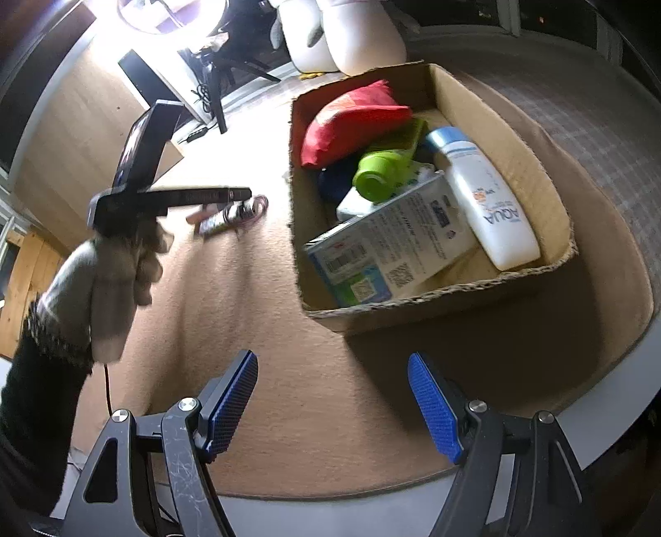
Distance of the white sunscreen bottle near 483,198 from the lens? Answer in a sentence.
In camera coordinates, the white sunscreen bottle near 483,198 has a depth of 0.15 m.
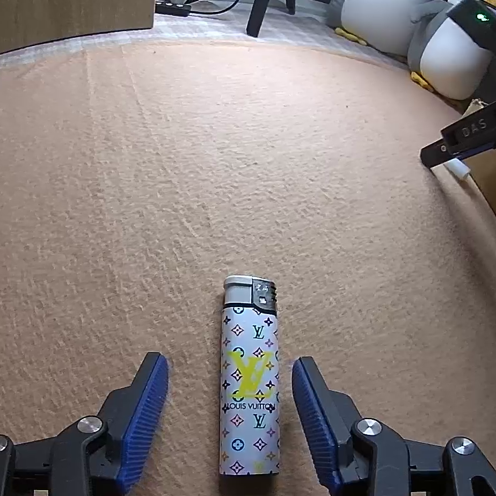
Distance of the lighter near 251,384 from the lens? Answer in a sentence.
In camera coordinates, the lighter near 251,384 has a depth of 0.12 m.
